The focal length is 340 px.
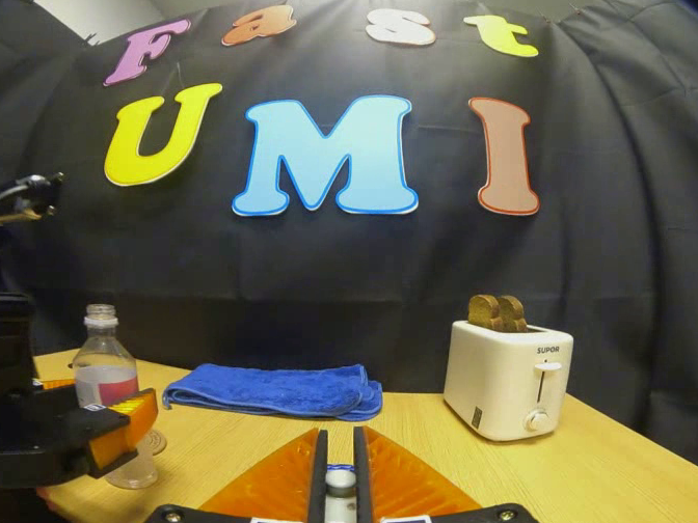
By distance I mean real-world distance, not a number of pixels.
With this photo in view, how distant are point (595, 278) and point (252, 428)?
70.2cm

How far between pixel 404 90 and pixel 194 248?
0.586 meters

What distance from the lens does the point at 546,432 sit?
12.64 inches

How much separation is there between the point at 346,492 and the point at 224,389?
1.426ft

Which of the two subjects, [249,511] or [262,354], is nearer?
[249,511]

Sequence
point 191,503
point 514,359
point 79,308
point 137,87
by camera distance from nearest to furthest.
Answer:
point 191,503 < point 514,359 < point 79,308 < point 137,87

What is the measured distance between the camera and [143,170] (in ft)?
2.007

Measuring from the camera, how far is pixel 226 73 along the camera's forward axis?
67.2 cm

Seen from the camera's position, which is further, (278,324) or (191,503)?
(278,324)

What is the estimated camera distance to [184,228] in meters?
0.609

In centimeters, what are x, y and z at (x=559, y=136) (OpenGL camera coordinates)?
(48.8, 34.1, -61.2)

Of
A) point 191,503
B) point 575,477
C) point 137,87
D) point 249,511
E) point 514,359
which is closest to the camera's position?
point 249,511

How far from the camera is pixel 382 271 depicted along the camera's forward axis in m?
0.586

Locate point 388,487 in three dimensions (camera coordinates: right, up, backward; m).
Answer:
(0.014, -0.083, -0.085)

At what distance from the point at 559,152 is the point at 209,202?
2.511 ft

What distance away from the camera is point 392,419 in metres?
0.428

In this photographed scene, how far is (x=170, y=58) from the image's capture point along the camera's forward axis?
0.691m

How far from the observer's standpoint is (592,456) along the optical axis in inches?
9.72

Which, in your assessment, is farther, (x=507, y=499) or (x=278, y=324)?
(x=278, y=324)

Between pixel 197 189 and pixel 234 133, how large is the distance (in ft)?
0.519

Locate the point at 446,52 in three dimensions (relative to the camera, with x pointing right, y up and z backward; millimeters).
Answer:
(248, 607, -660)

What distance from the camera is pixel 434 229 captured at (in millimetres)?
593

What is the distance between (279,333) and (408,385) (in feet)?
0.859
